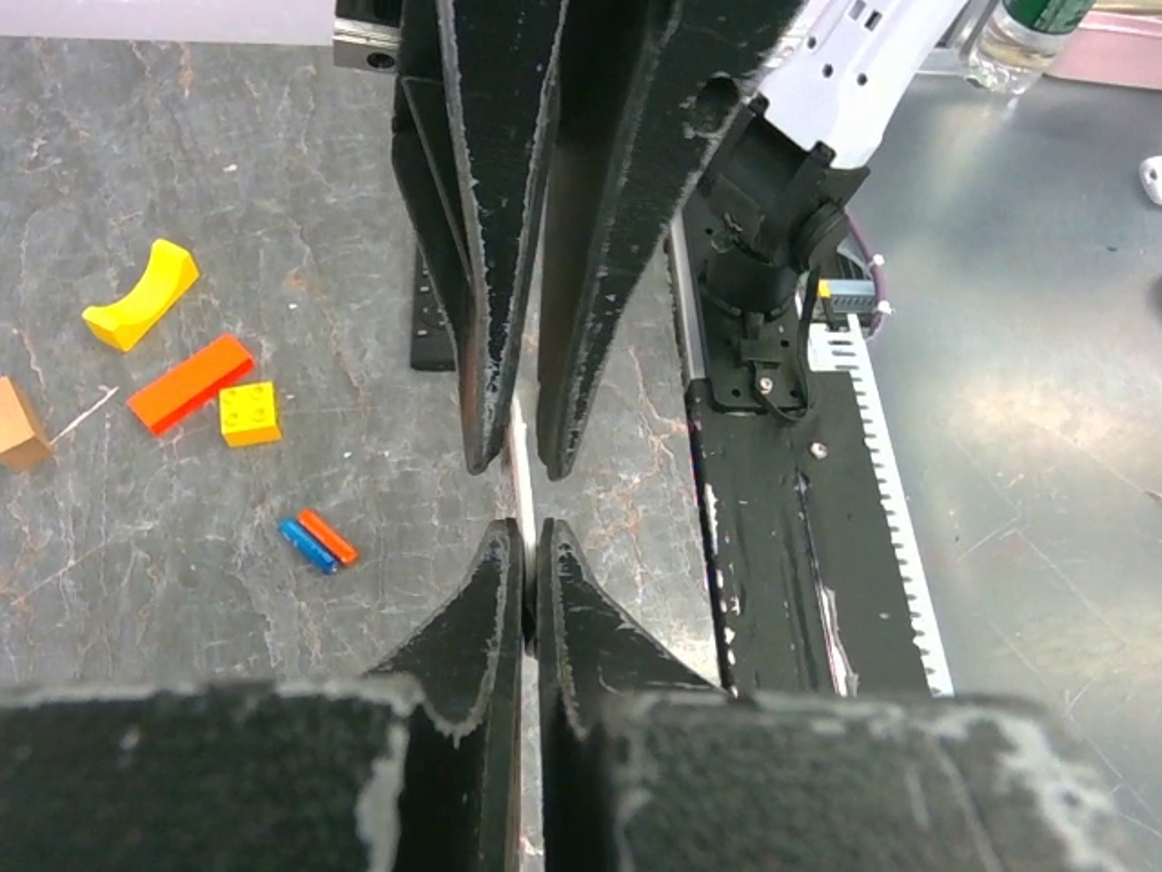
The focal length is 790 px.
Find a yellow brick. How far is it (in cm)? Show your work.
Pixel: (249, 411)
Edges: (245, 384), (252, 445)
Apparent span = √((252 - 245)² + (445 - 384)²) = 61 px
Actual span ≈ 3.8 cm
Distance from the camera = focal length · actual span / apparent span = 790 · 3.8 / 61 = 49.2 cm
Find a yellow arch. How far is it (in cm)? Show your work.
Pixel: (142, 297)
Edges: (99, 339), (186, 251)
Apparent span = √((186 - 99)² + (339 - 251)²) = 124 px
Actual span ≈ 8.0 cm
Distance from the camera = focal length · actual span / apparent span = 790 · 8.0 / 124 = 51.0 cm
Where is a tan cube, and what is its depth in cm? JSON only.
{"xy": [6, 424], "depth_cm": 45.6}
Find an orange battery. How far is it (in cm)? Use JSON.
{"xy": [327, 535], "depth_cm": 45.3}
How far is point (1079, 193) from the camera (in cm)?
63.9
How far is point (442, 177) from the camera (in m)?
0.153
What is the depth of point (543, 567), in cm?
11.5
